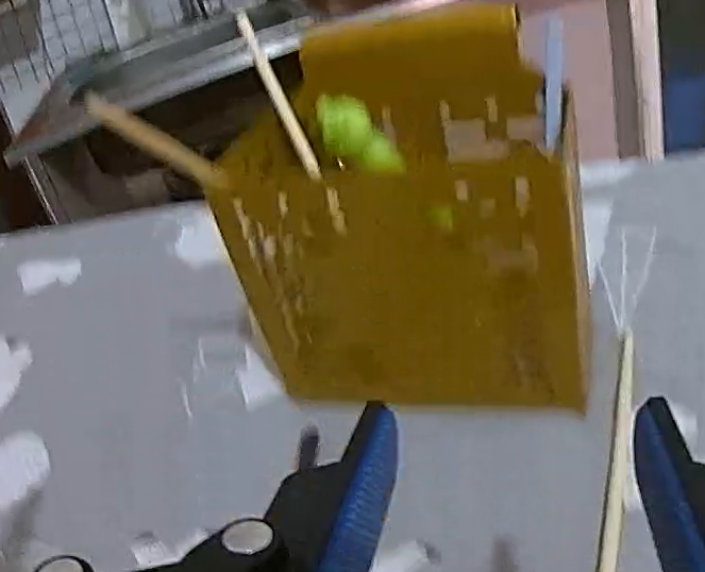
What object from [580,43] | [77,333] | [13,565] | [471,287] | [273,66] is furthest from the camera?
[580,43]

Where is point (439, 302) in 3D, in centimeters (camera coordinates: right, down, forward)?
(3.6, 0.7, 26.9)

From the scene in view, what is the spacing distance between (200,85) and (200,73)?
9.6 cm

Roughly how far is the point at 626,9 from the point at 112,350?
1.182 meters

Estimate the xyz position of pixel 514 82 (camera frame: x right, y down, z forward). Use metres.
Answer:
(0.070, -0.091, 0.275)

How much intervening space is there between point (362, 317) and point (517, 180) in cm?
9.8

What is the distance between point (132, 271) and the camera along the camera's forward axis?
0.494 meters

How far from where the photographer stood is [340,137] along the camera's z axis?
23.4 centimetres

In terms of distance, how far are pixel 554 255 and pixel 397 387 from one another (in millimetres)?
107

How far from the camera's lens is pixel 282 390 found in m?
0.350

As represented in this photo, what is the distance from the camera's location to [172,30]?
1374 millimetres

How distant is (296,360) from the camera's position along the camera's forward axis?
12.64 inches

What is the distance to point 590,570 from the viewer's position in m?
0.219

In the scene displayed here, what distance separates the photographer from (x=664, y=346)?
0.291 meters

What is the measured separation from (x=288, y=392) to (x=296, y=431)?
0.027m

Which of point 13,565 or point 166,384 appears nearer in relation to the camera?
point 13,565

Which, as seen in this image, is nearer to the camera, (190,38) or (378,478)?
(378,478)

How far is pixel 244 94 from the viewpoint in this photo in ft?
3.680

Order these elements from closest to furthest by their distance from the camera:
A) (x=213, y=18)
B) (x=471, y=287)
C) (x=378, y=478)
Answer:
1. (x=378, y=478)
2. (x=471, y=287)
3. (x=213, y=18)

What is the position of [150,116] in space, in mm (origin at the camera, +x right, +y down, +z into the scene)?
(-364, -284, 1086)

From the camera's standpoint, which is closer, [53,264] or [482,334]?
[482,334]

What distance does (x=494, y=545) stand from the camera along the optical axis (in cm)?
24.1

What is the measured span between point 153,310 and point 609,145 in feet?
4.019
